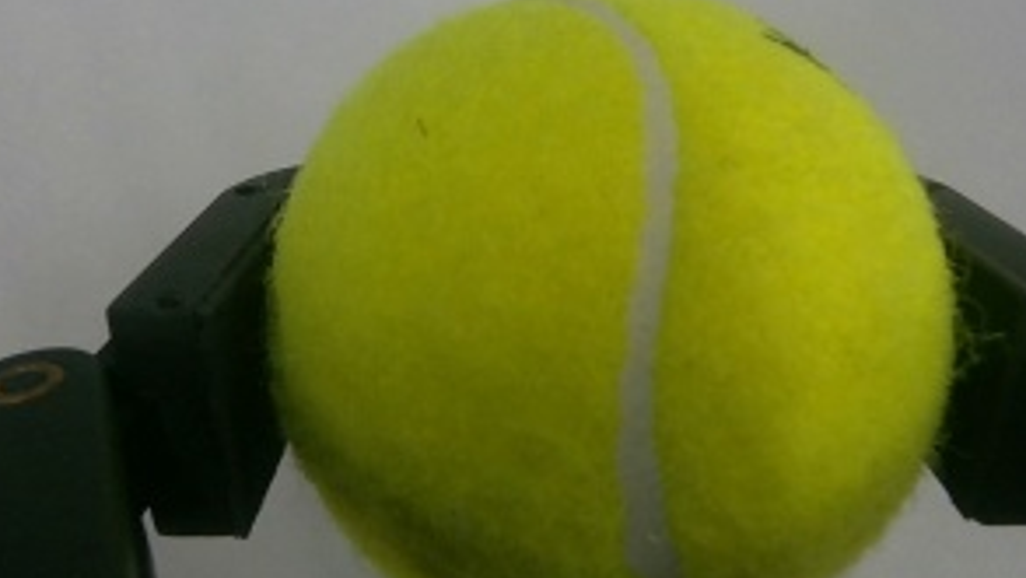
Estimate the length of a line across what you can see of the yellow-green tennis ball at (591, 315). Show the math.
Physical span ≈ 6.2 cm
Edges: (278, 315), (950, 315)
Span in the image = 950 − 278 = 672 px
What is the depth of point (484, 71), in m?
0.068
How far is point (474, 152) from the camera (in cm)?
6.4
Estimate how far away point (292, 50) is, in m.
0.158
